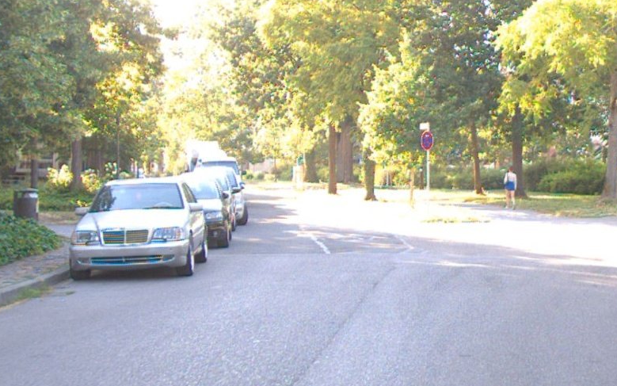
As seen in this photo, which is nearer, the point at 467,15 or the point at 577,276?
the point at 577,276

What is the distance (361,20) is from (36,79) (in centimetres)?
3956

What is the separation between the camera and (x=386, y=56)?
195 ft

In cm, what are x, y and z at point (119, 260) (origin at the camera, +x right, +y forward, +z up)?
(-268, 1893, -92)

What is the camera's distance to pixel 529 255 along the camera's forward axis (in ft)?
76.6

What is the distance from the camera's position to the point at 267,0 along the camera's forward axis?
70.2 m

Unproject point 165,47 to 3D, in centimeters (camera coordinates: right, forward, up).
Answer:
(-459, 4223, 448)

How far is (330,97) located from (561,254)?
3929 centimetres

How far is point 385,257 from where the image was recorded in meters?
22.9

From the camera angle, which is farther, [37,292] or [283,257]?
[283,257]

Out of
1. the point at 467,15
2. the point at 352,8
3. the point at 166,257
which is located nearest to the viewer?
the point at 166,257

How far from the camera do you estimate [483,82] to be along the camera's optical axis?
188ft

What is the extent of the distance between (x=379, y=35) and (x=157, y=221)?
41297 millimetres

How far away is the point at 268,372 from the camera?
32.4 ft

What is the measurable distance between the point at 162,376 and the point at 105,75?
89.4 ft

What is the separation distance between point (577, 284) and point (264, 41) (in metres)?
46.2

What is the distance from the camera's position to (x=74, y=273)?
768 inches

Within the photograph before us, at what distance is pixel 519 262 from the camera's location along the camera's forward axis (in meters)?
21.8

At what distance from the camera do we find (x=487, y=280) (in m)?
18.2

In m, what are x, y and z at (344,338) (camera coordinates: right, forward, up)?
(0.34, 11.91, -1.28)

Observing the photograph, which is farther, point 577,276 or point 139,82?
point 139,82

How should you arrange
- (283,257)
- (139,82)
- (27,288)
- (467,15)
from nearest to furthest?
(27,288), (283,257), (139,82), (467,15)

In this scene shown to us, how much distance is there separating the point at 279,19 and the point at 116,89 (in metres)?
21.5
